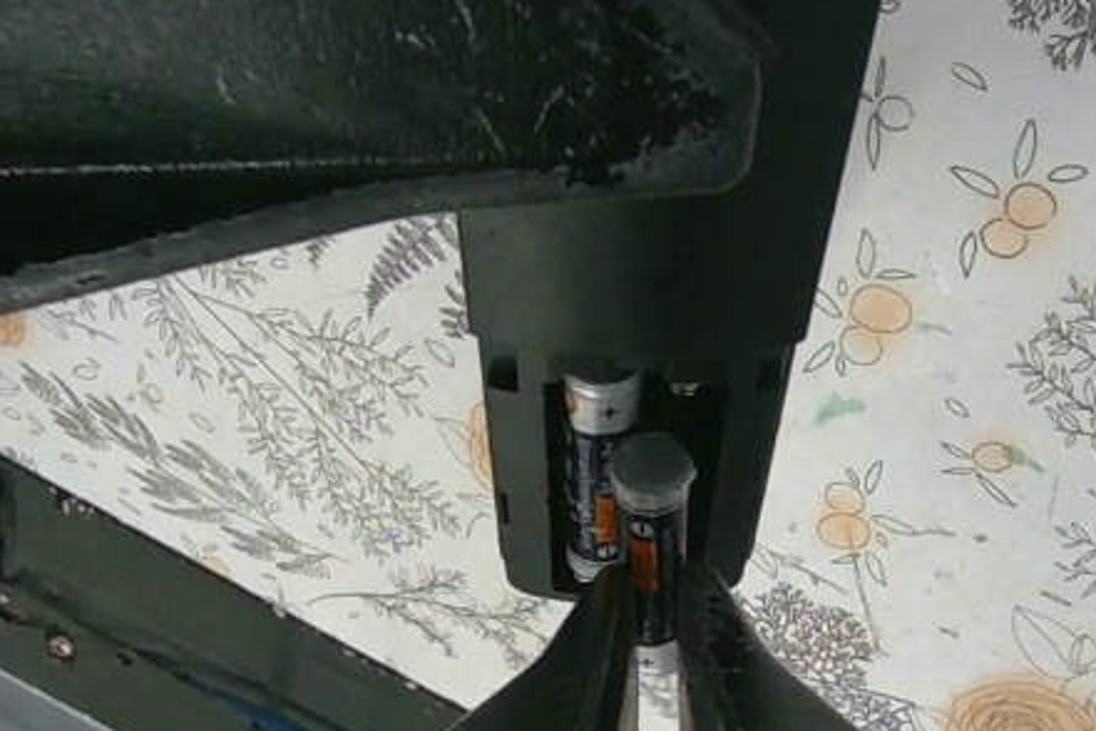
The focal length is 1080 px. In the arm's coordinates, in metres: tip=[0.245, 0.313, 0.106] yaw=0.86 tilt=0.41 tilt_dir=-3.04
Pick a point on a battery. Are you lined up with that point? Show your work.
Battery: at (649, 466)
Going straight down, the gripper lands at: (658, 584)
Error right in the picture ≈ 0.002 m
Error up in the picture ≈ 0.025 m
Picture right, in the arm's axes = (cos(yaw), sin(yaw)) = (cos(0.86), sin(0.86)) = (0.652, 0.758)
Picture up, in the arm's axes = (-sin(yaw), cos(yaw)) = (-0.758, 0.652)
Move = error right * picture right + error up * picture up = 0.002 * (0.652, 0.758) + 0.025 * (-0.758, 0.652) = (-0.018, 0.018) m
New position = tip + move = (0.245, 0.313) + (-0.018, 0.018) = (0.227, 0.331) m
Length of the move = sqrt((-0.018)^2 + 0.018^2) = 0.025 m
Lined up (within 0.02 m)? 0.025 >= 0.02, so no
